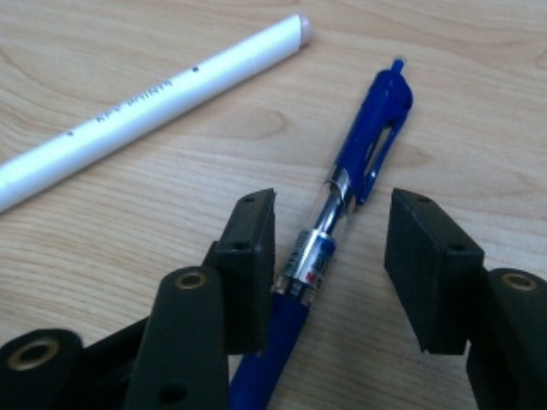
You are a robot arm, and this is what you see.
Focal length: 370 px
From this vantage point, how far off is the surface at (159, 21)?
16.4cm
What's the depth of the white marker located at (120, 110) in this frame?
13.0cm
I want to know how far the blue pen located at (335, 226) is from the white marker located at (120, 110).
8.3cm
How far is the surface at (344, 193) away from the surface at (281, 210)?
2.2cm
